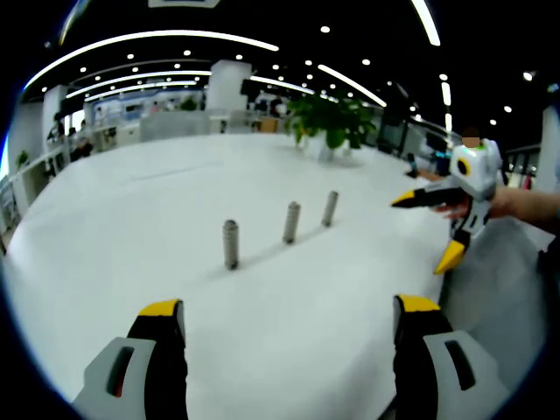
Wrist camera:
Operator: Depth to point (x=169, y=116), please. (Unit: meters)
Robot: Roughly 0.770 m.
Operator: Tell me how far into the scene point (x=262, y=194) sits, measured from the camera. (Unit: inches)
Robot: It's 14.2 in away.
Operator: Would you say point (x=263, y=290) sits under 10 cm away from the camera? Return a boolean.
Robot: False
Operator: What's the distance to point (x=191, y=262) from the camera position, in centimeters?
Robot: Estimated at 18.8 cm.
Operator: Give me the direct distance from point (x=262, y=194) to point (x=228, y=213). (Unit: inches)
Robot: roughly 3.7 in
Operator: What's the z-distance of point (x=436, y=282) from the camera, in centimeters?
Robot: Point (x=436, y=282) sits about 20.2 cm away.
